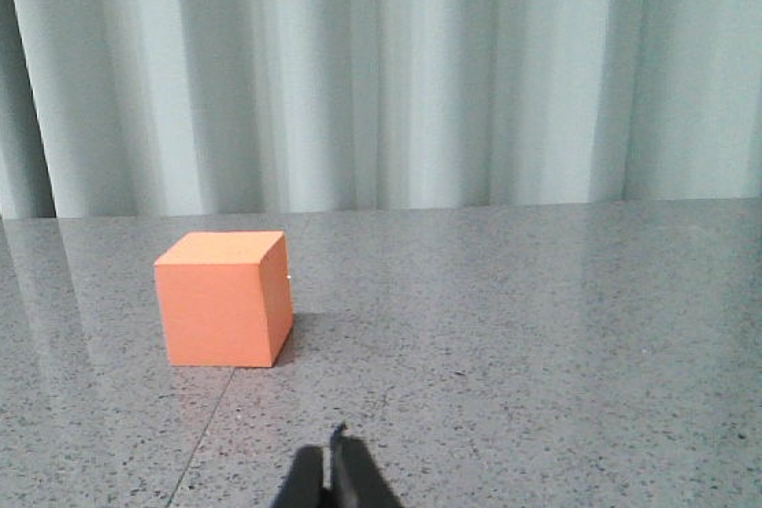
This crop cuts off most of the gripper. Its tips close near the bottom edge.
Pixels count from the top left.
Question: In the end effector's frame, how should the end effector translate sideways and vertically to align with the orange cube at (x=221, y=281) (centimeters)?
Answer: It's 5.8 cm to the left and 4.4 cm down.

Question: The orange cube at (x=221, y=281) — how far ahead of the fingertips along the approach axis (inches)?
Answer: Still 9.7 in.

